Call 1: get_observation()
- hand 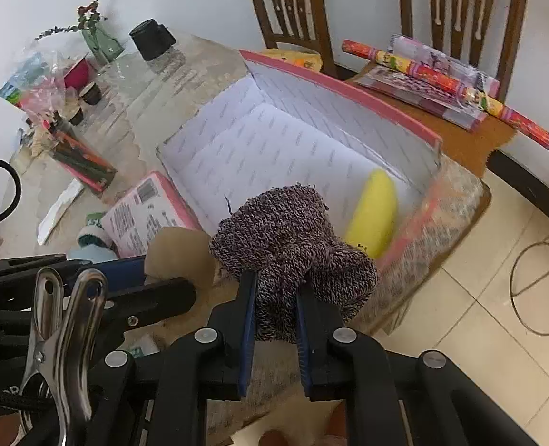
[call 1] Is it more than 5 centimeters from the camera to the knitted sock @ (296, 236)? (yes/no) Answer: Yes.
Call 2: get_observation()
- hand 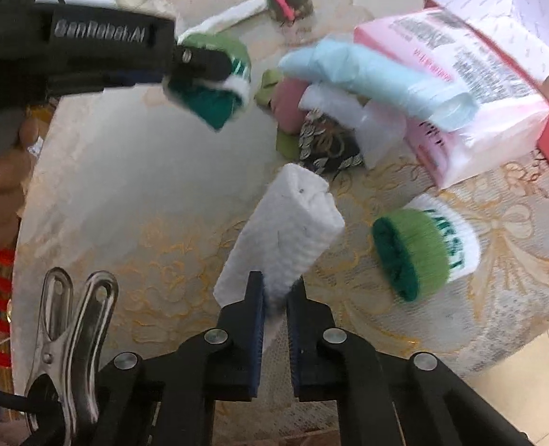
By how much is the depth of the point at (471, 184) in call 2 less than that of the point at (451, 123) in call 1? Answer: 41.8 centimeters.
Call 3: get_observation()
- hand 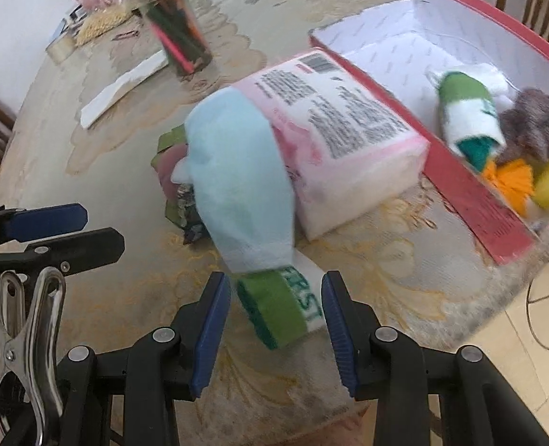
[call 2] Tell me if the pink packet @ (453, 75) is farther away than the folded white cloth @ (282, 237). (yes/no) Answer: Yes.
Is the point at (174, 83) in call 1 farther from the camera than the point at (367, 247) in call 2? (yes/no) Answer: Yes.
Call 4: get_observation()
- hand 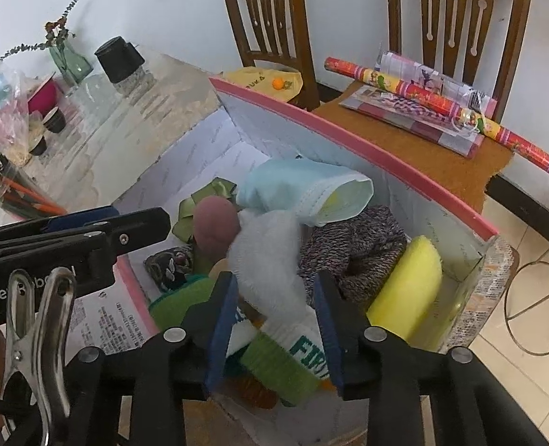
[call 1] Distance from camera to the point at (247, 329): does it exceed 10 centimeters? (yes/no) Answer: No.
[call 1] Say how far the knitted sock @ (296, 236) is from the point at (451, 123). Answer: 67.3 centimeters.
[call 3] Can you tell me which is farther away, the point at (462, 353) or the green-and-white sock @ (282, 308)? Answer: The green-and-white sock @ (282, 308).
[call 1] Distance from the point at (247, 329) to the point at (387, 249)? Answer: 13.8 centimeters.
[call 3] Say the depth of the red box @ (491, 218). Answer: 15.5 centimeters.
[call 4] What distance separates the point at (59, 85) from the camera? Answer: 77.7 centimeters.
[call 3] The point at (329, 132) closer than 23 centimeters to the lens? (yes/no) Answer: Yes.
